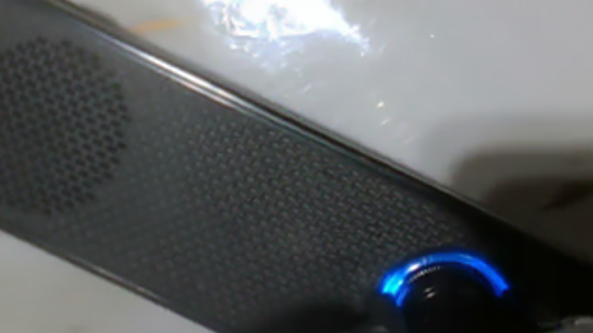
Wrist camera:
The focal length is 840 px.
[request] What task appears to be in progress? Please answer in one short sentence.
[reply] The camera appears to be positioned close to a dark device with a glowing blue light, possibly to operate it.
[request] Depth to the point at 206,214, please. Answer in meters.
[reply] About 0.230 m.
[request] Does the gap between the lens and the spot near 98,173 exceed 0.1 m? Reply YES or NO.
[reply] YES.
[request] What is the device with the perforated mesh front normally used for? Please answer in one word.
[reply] Audio
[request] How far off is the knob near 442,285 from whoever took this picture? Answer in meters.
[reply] About 0.217 m.
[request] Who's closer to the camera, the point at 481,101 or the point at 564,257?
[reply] The point at 564,257.
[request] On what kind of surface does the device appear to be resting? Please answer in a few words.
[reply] A shiny, pale surface
